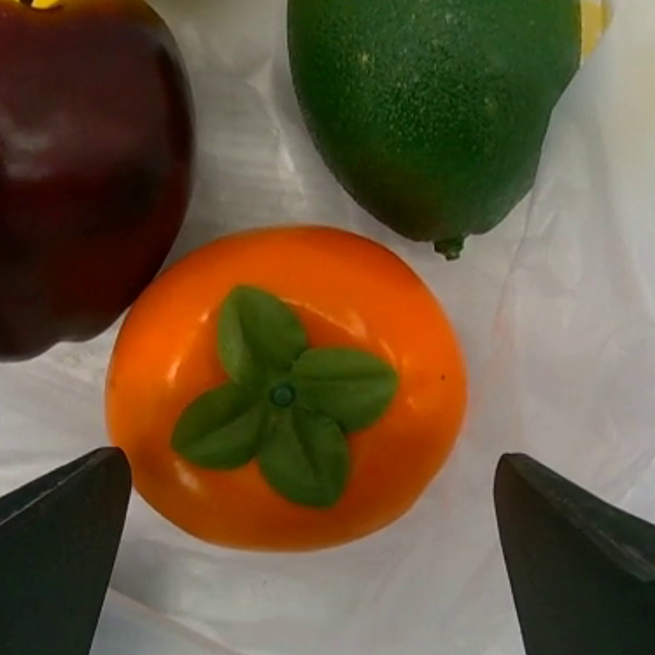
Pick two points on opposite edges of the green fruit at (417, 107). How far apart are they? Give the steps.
Physical span: about 5.6 cm
Edge pixels: (300, 107), (554, 107)
Span in the image = 554 - 300 = 254 px
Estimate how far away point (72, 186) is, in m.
0.129
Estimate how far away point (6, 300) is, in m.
0.138
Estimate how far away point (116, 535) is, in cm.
14.5
